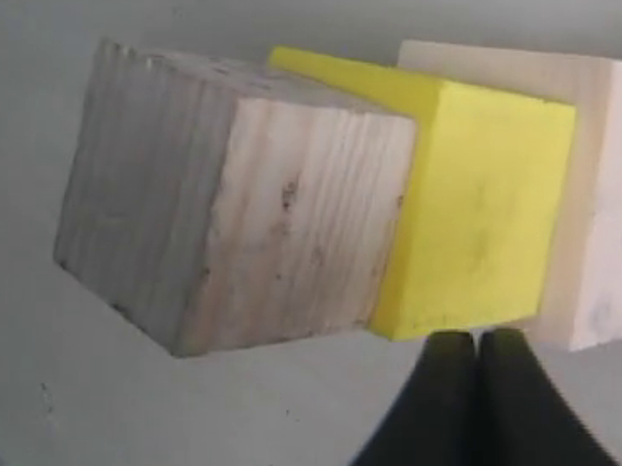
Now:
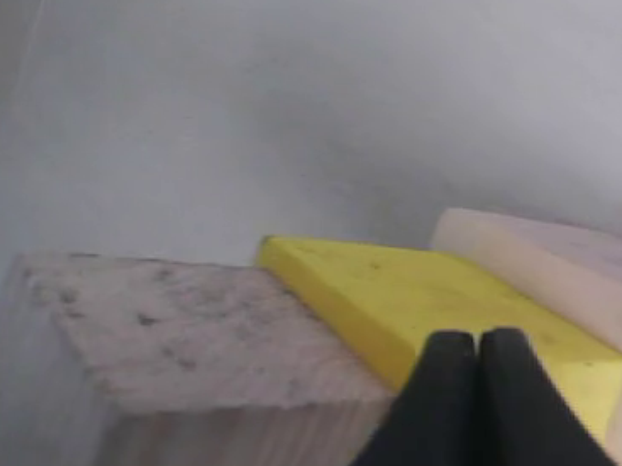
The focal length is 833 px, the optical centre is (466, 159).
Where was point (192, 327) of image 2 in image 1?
[255, 79]
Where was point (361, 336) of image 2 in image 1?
[379, 87]
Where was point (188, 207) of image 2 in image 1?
hidden
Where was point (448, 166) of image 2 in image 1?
[380, 52]
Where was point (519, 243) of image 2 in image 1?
[473, 48]
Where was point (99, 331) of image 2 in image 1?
[193, 72]
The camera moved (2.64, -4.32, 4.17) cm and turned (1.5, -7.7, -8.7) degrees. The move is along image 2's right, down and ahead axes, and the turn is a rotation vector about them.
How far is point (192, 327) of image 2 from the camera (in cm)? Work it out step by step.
In image 1: (255, 79)
Lens distortion: small
Corrected for the turn = (255, 79) rotated by (-1.5, 7.7, 8.7) degrees = (383, 81)
Parallax in y = 81 − 327 = -246 px
Pixels from centre = 81 − 159 = -78 px
Depth = (focal length × move down − pixels from centre × move ahead) ÷ parallax = (833 × (-4.32) − (-78) × 4.17) ÷ (-246) = (-3598.56 − (-325.26)) ÷ (-246) = -3273.3 ÷ (-246) = 13.3 cm
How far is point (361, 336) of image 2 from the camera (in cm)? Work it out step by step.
In image 1: (379, 87)
Lens distortion: small
Corrected for the turn = (379, 87) rotated by (-1.5, 7.7, 8.7) degrees = (501, 105)
Parallax in y = 105 − 336 = -231 px
Pixels from centre = 105 − 159 = -54 px
Depth = (focal length × move down − pixels from centre × move ahead) ÷ parallax = (833 × (-4.32) − (-54) × 4.17) ÷ (-231) = (-3598.56 − (-225.18)) ÷ (-231) = -3373.38 ÷ (-231) = 14.6 cm
